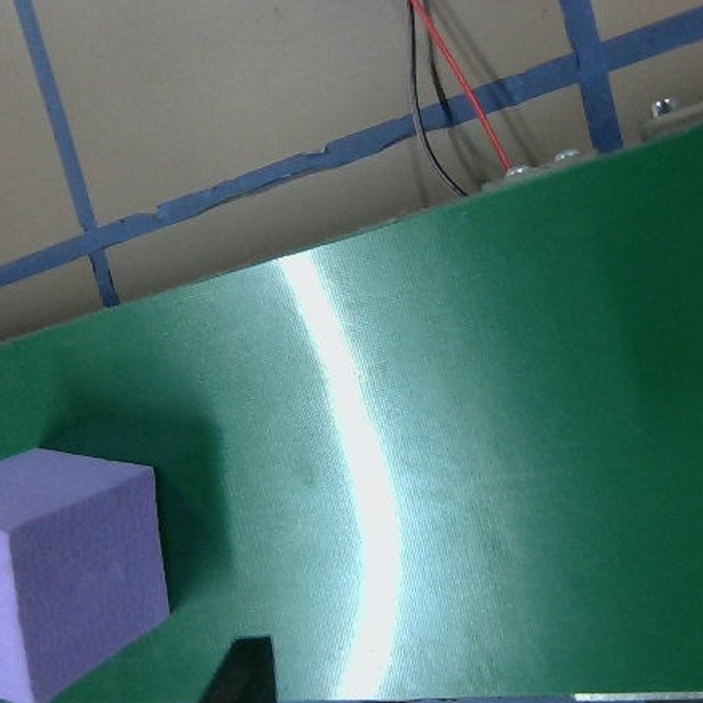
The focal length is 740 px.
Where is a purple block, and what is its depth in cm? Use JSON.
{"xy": [37, 572], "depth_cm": 23.3}
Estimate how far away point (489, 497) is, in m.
0.221
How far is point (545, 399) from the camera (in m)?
0.209
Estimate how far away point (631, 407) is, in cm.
20.0
